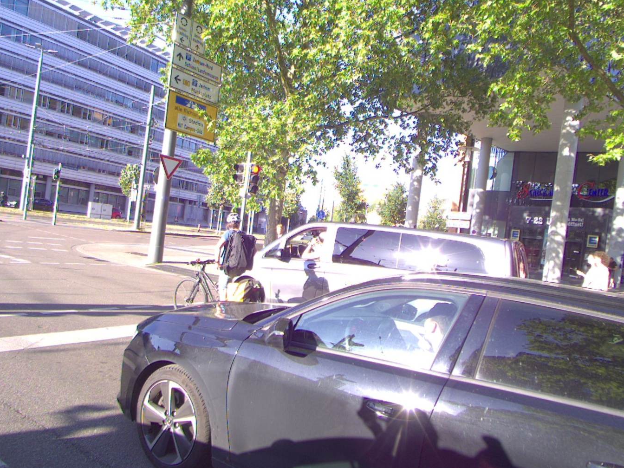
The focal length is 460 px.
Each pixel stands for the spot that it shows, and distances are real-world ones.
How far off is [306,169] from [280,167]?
2.58 metres

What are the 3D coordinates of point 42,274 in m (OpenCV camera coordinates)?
(-5.83, 0.84, 9.83)

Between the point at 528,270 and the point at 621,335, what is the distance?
5.58m

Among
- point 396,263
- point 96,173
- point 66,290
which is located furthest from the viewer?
point 96,173

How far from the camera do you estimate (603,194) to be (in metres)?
31.4

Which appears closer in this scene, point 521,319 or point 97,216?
point 521,319

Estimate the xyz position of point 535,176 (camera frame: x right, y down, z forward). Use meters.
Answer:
(19.18, -4.78, 39.71)

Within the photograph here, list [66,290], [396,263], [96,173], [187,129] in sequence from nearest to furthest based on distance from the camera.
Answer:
[396,263] < [66,290] < [187,129] < [96,173]

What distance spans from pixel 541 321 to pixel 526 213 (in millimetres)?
36032

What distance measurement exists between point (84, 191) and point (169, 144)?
1582 centimetres

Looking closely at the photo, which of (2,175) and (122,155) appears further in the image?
(122,155)

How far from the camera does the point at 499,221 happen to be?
3887 cm

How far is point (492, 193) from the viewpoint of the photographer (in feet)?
129

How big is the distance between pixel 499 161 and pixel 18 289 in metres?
39.5

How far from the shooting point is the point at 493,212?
3920 centimetres

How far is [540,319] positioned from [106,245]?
20.3 meters

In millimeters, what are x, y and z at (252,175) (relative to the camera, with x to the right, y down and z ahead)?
(-1686, -1589, 12999)

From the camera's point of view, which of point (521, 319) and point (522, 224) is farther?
point (522, 224)

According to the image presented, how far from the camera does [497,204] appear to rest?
39048 millimetres

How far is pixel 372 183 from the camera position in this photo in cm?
4976

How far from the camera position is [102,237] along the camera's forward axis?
79.3ft

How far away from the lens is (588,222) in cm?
3124

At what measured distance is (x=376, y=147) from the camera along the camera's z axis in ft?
59.3
